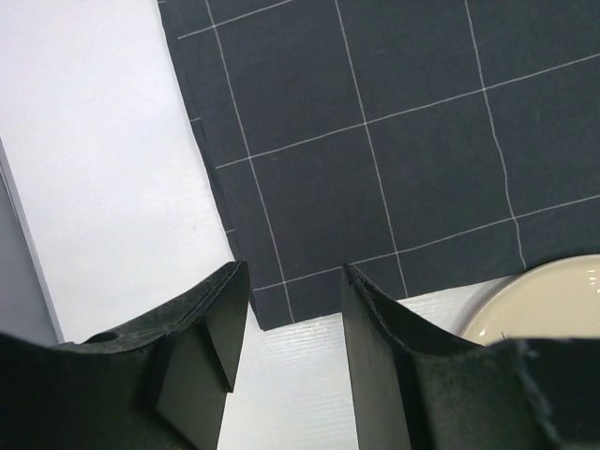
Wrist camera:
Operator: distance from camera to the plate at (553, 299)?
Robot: Depth: 262 mm.
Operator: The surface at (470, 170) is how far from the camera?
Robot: Estimated at 263 mm.
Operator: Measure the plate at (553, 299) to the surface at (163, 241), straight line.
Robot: It comes to 297 mm.
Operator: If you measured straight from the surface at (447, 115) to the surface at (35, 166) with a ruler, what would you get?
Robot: ~328 mm
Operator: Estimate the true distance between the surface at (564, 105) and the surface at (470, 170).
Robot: Straight line: 77 mm.
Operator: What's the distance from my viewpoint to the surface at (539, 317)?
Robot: 264 mm from the camera.
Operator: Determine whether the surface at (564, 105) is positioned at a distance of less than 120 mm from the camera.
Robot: No.
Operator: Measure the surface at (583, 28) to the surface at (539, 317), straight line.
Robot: Roughly 202 mm in a straight line.
